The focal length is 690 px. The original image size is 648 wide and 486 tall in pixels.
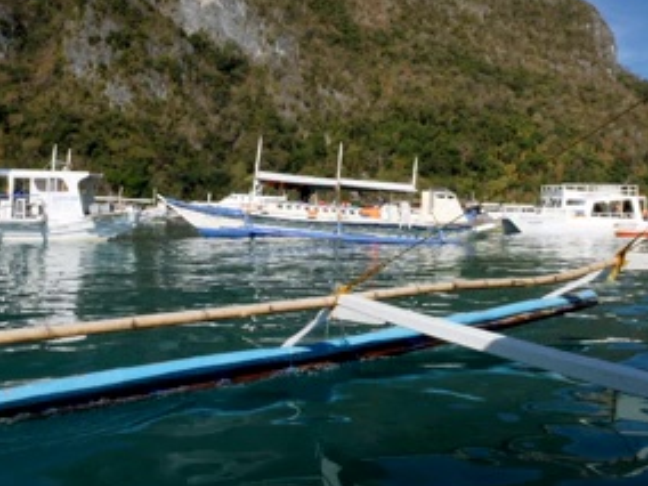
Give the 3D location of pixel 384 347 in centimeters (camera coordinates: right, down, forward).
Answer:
(74, 124, 821)

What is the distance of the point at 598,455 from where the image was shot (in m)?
5.27

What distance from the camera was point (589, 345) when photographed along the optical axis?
940 cm

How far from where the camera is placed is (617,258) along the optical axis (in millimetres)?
7928

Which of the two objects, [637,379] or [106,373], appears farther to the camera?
[106,373]

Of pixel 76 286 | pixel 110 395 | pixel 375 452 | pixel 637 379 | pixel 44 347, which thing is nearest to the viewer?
pixel 637 379

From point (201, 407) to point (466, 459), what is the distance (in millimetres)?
2548

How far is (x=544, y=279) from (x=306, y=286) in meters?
7.37

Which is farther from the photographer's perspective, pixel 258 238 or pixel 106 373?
pixel 258 238

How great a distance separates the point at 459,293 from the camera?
614 inches

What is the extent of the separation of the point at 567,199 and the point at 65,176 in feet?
118

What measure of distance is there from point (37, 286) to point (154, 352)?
8536 mm

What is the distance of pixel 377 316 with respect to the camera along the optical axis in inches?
265

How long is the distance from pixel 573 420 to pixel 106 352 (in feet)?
19.0

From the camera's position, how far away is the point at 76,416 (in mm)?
6187

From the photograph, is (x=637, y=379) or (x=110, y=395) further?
(x=110, y=395)

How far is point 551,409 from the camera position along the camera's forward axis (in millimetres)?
6479

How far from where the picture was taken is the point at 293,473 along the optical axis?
16.5 feet

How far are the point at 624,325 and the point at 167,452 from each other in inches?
331

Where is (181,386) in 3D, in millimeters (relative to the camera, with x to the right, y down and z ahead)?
(-1352, 1378, 6859)

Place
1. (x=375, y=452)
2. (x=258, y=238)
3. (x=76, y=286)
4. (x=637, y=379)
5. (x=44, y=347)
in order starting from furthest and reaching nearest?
(x=258, y=238) > (x=76, y=286) > (x=44, y=347) > (x=375, y=452) > (x=637, y=379)

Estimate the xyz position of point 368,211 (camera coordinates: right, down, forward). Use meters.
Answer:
(2.90, -2.04, 43.02)

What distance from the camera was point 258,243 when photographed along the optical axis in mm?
35569
